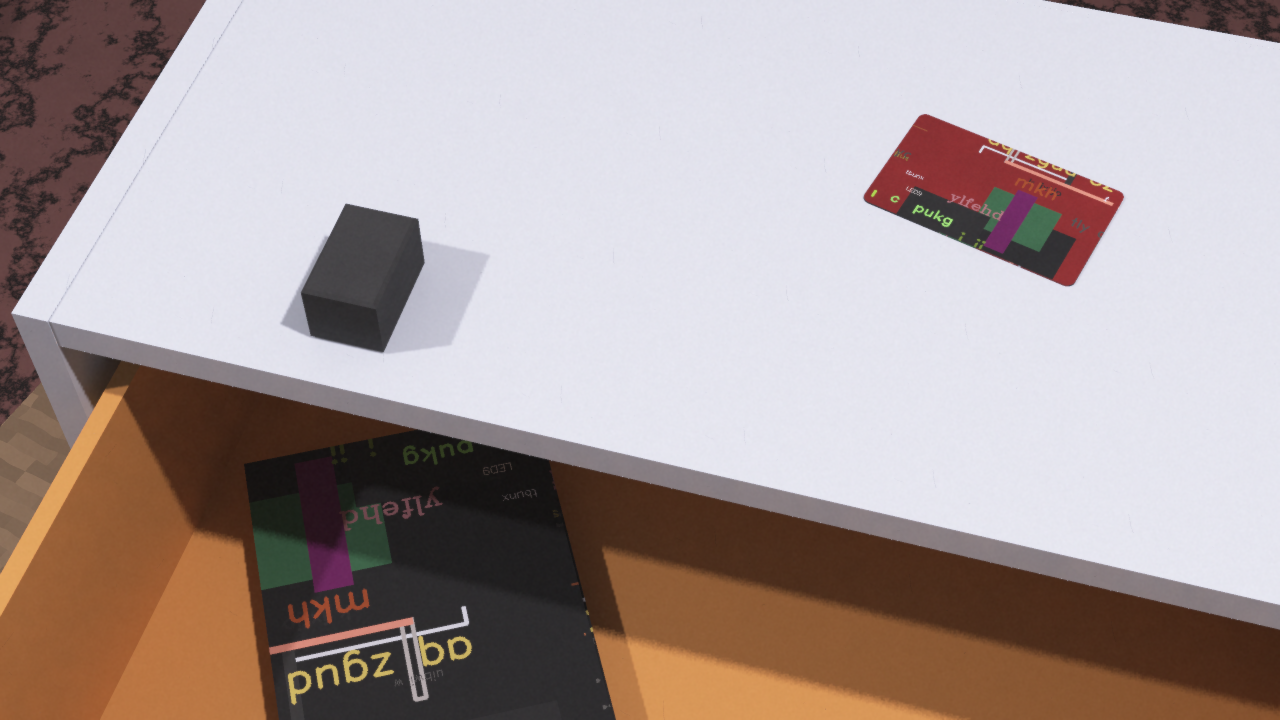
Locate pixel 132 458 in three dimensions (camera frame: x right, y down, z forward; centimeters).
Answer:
(-19.9, 3.9, 71.8)

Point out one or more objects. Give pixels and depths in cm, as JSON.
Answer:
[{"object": "block", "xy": [363, 277], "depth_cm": 64.1}]

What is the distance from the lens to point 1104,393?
0.643 metres

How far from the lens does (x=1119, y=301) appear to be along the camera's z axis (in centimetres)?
66.9

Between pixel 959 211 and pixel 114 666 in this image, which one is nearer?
pixel 959 211

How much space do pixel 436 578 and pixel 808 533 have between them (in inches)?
6.37

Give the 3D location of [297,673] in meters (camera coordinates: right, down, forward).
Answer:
(-0.137, 0.125, 0.734)

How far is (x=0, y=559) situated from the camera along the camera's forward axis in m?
1.182

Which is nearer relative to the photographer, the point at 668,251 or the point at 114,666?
the point at 668,251

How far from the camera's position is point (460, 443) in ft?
2.629

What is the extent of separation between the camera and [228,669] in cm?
75.5

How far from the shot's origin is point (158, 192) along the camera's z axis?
0.702 metres

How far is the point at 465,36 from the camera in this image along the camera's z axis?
754 mm

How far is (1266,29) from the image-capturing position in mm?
2509

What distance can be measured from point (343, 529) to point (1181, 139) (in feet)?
1.236

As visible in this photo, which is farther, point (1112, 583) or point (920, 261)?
point (920, 261)

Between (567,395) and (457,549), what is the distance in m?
0.151

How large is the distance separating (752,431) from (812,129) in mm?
148
